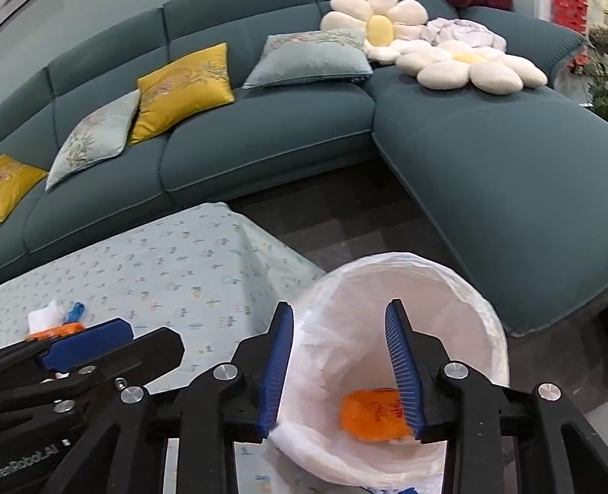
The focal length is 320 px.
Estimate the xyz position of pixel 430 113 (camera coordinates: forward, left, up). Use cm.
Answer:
(73.1, -32.4, 34.9)

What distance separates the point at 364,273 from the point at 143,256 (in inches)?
15.34

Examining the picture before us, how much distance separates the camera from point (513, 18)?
954 mm

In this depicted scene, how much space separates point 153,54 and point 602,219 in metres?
1.730

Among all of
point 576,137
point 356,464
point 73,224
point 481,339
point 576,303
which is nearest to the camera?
point 356,464

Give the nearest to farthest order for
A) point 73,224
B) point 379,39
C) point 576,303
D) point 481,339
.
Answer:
point 481,339 < point 576,303 < point 73,224 < point 379,39

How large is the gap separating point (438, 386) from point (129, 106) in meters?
1.413

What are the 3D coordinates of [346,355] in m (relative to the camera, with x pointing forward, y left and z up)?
(0.435, -0.058, -0.156)

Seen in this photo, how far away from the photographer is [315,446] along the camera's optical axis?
0.248 metres

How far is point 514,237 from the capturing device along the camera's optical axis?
1.480 feet

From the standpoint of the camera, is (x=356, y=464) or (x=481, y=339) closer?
(x=356, y=464)

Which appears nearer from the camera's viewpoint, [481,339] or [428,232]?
[481,339]

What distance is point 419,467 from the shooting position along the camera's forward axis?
217mm

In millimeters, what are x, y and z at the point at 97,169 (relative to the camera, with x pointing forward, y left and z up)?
(959, 761, 265)

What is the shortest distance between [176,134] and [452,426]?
112.9 centimetres

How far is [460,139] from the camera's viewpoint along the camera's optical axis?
0.624 metres

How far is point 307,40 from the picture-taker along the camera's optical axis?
964 millimetres

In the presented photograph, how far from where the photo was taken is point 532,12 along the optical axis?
0.936 meters

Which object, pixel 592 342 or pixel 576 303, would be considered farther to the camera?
pixel 592 342

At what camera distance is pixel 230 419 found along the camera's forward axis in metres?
0.070

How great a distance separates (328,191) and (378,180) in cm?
20.5

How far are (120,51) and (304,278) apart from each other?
1.440 m

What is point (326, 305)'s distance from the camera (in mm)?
358
